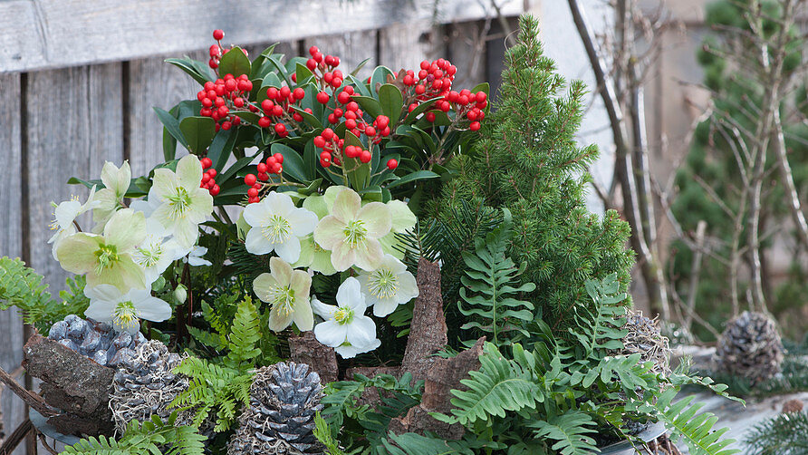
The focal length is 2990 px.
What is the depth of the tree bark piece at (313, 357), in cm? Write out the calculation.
Edge pixels: (289, 336), (338, 373)
Actual span ~ 4.7 cm
Span in pixels = sqrt((338 - 289)**2 + (373 - 336)**2) = 61 px
Distance = focal length * actual span / span in pixels = 2990 * 4.7 / 61 = 230.4 cm
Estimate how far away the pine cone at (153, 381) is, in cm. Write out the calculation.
Edge pixels: (160, 341), (120, 433)
Actual span ~ 7.7 cm
Span in pixels = sqrt((160 - 120)**2 + (433 - 341)**2) = 100 px
Distance = focal length * actual span / span in pixels = 2990 * 7.7 / 100 = 230.2 cm
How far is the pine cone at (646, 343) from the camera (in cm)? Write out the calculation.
Edge pixels: (627, 311), (666, 376)
Actual span ~ 6.0 cm
Span in pixels = sqrt((666 - 627)**2 + (376 - 311)**2) = 76 px
Distance = focal length * actual span / span in pixels = 2990 * 6.0 / 76 = 236.1 cm
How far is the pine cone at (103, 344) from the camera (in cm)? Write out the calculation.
Edge pixels: (50, 327), (133, 349)
Actual span ~ 6.6 cm
Span in pixels = sqrt((133 - 50)**2 + (349 - 327)**2) = 86 px
Distance = focal length * actual span / span in pixels = 2990 * 6.6 / 86 = 229.5 cm
